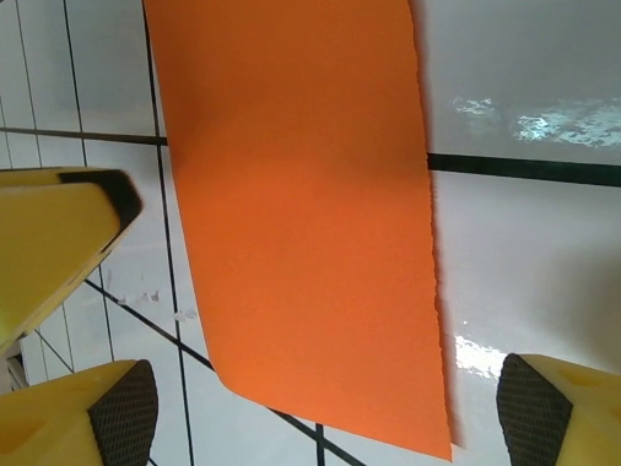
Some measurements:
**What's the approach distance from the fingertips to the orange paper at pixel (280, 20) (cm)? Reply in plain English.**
The approach-axis offset between the TCP and the orange paper at pixel (280, 20) is 8.6 centimetres.

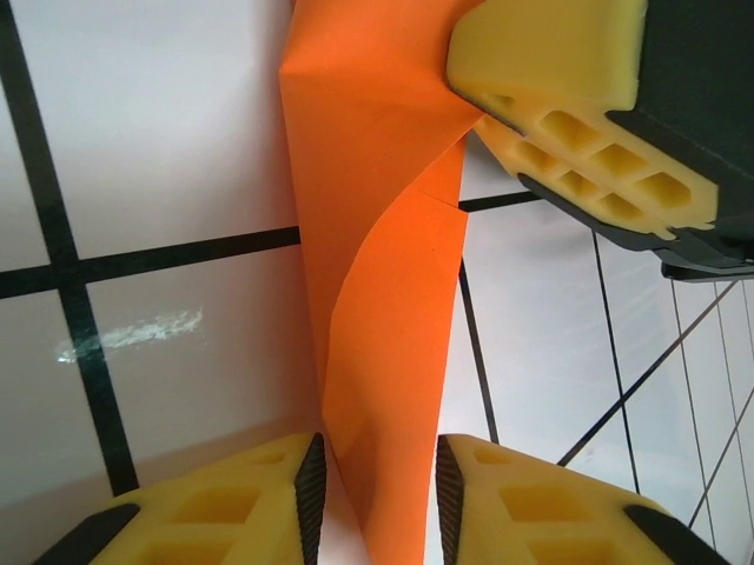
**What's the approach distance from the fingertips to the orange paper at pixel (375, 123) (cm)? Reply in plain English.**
The approach-axis offset between the TCP and the orange paper at pixel (375, 123) is 3.6 centimetres.

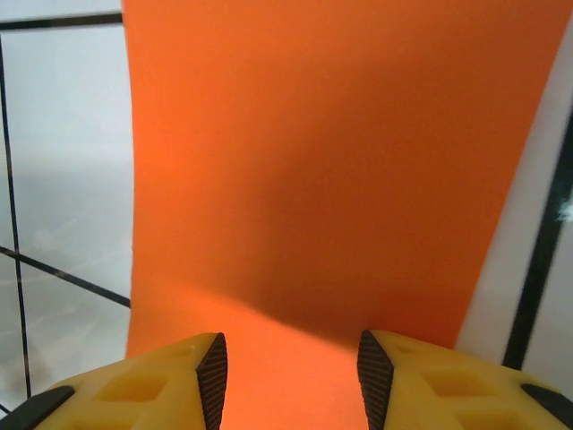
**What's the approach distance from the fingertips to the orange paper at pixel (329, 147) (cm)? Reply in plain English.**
The approach-axis offset between the TCP and the orange paper at pixel (329, 147) is 2.0 centimetres.

